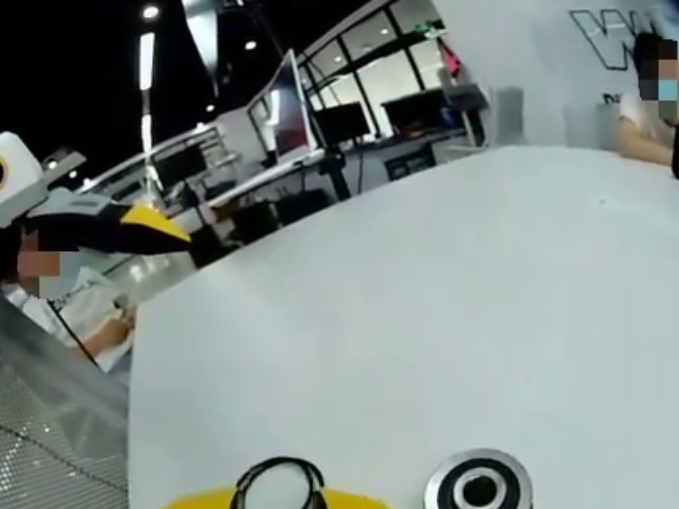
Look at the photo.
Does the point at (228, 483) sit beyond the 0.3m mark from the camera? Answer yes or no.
No.
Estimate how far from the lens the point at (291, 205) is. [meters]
2.412m.
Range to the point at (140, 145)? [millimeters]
3981mm.
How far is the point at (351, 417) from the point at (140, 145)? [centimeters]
501.5cm.
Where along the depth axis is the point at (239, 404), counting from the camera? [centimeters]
19.4cm.
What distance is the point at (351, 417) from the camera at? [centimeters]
16.2cm.
